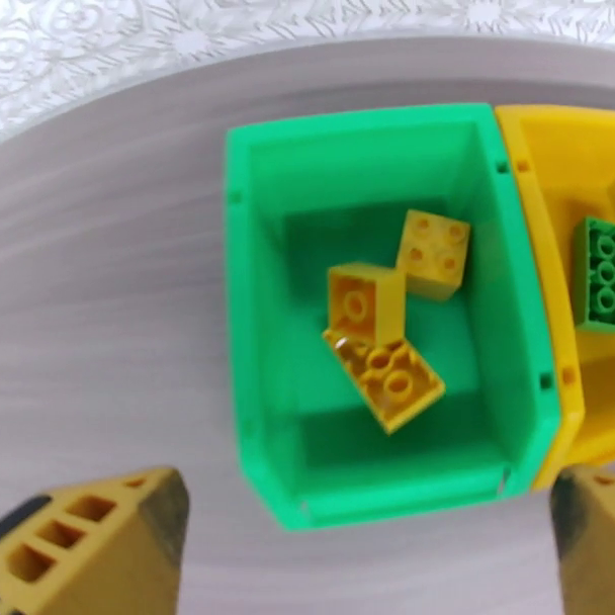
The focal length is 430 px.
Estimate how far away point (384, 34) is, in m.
0.296
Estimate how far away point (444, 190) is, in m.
0.219
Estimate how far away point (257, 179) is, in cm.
17.7
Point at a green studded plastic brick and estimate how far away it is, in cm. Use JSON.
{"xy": [600, 284], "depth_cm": 21.0}
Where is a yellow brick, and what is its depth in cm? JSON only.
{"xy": [432, 255], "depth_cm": 19.5}
